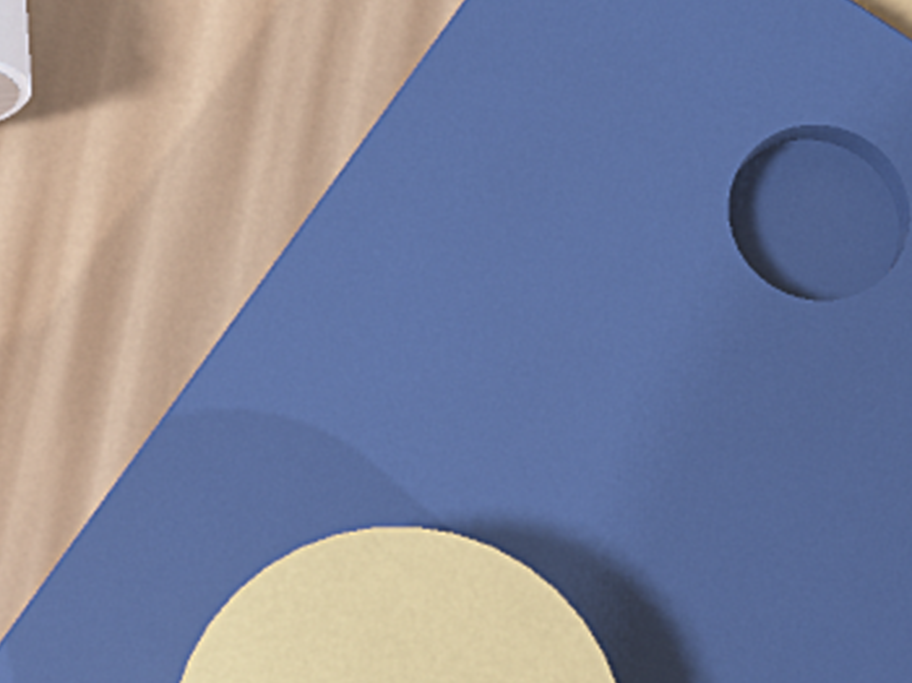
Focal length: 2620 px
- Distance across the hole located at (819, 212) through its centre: 1.9 centimetres
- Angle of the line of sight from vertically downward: 15°
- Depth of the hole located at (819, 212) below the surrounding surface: 0.5 centimetres
